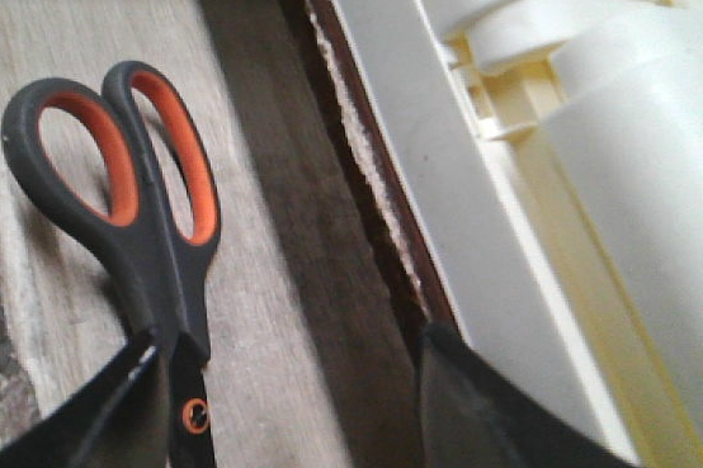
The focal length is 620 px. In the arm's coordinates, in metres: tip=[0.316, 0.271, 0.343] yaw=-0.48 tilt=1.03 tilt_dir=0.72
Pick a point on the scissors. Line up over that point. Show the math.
Scissors: at (151, 202)
Where the gripper would land: (141, 461)
Offset right in the image ~ -0.014 m
Offset up in the image ~ 0.070 m
Image right, in the arm's axes = (cos(yaw), sin(yaw)) = (cos(-0.48), sin(-0.48)) = (0.887, -0.462)
Image up, in the arm's axes = (-sin(yaw), cos(yaw)) = (0.462, 0.887)
Move = offset right * image right + offset up * image up = -0.014 * (0.887, -0.462) + 0.070 * (0.462, 0.887) = (0.020, 0.069) m
Target = tip + move = (0.316, 0.271) + (0.020, 0.069) = (0.336, 0.340) m
Distance to move = sqrt(0.020**2 + 0.069**2) = 0.072 m
Lined up to begin with (within 0.02 m)? 0.072 >= 0.02, so no
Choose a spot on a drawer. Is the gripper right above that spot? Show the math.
Drawer: at (273, 330)
Where the gripper would land: (141, 461)
Offset right in the image ~ 0.043 m
Offset up in the image ~ 0.046 m
Image right, in the arm's axes = (cos(yaw), sin(yaw)) = (cos(-0.48), sin(-0.48)) = (0.887, -0.462)
Image up, in the arm's axes = (-sin(yaw), cos(yaw)) = (0.462, 0.887)
Move = offset right * image right + offset up * image up = 0.043 * (0.887, -0.462) + 0.046 * (0.462, 0.887) = (0.059, 0.021) m
Target = tip + move = (0.316, 0.271) + (0.059, 0.021) = (0.375, 0.292) m
Distance to move = sqrt(0.059**2 + 0.021**2) = 0.063 m
Lined up (within 0.02 m)? 0.063 >= 0.02, so no
